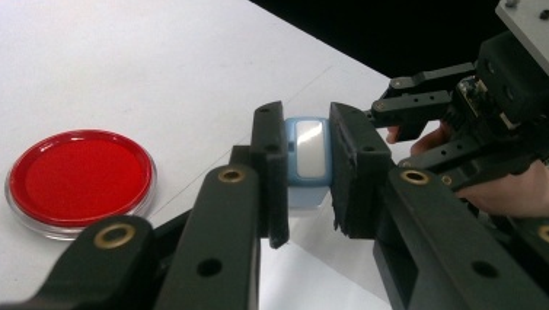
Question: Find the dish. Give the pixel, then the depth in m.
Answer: <80, 178>, 0.195 meters

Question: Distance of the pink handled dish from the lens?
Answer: Not in the image

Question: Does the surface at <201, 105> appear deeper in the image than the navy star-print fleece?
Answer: Navy star-print fleece not visible

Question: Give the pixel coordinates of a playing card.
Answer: No playing card in this image

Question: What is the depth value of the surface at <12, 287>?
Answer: 0.157 meters

